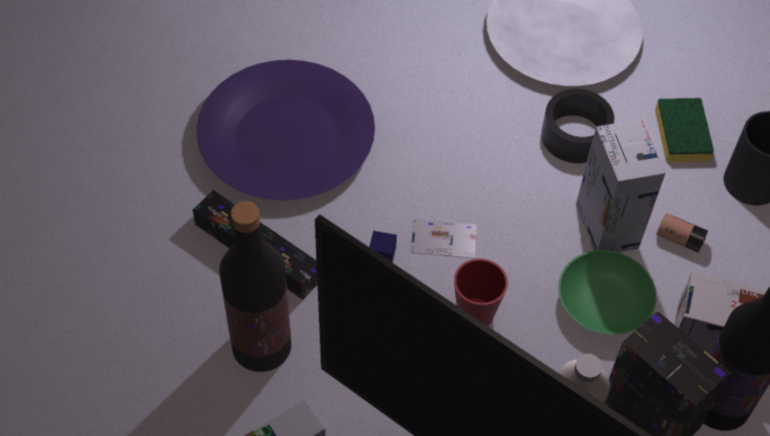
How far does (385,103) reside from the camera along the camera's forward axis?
182.1cm

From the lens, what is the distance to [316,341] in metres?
1.599

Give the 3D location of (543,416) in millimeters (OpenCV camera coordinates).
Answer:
(150, 187, 1181)

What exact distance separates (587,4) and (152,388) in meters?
0.892

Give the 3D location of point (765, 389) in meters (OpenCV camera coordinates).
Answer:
(0.445, 0.201, 1.465)

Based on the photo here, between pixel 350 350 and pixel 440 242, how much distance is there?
352 millimetres

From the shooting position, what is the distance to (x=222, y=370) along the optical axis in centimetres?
157.4

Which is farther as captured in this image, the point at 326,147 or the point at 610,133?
the point at 326,147

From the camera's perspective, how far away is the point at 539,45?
1.884m

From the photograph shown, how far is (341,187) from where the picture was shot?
1.735 metres

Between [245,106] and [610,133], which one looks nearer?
[610,133]

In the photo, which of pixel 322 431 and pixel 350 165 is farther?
pixel 350 165

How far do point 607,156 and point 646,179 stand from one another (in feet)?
0.183

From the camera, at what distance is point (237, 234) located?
1.361 meters

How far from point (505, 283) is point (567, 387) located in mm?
452

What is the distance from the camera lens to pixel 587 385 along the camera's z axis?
1429mm

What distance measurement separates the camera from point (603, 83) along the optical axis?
1851mm
